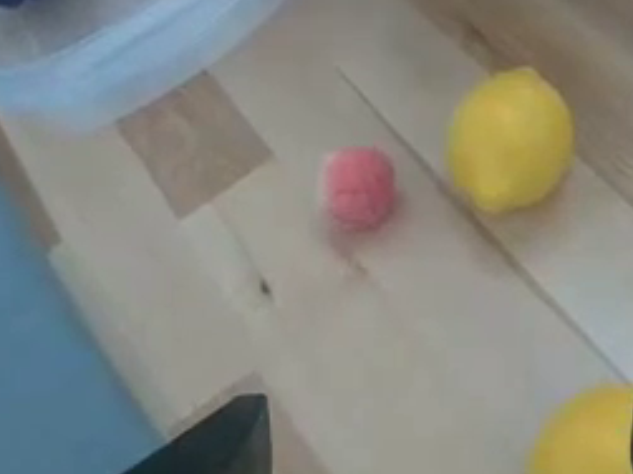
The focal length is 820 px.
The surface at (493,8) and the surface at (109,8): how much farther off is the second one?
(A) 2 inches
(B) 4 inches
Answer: A
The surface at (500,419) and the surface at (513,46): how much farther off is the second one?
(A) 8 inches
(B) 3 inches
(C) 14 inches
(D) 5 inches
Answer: B
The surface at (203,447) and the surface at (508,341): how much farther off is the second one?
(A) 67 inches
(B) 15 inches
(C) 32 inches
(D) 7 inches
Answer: D
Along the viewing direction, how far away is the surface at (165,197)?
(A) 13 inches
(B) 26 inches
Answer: A
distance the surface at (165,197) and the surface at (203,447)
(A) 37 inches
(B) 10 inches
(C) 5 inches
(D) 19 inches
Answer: B
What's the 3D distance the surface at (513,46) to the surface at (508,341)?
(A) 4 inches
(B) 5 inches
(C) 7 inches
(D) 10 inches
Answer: B
